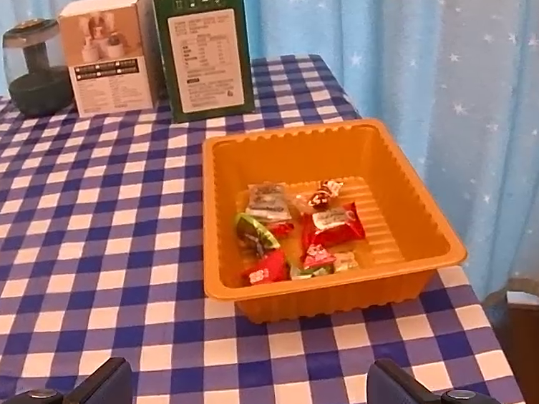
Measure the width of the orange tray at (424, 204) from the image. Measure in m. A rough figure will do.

It's about 0.21 meters across.

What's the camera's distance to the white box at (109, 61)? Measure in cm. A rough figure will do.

Estimated at 81 centimeters.

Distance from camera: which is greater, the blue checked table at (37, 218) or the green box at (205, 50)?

The green box is deeper.

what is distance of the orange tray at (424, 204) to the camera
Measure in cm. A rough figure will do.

It's 48 centimeters away.

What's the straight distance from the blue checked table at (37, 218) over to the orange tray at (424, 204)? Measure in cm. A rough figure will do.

Close to 46 centimeters.

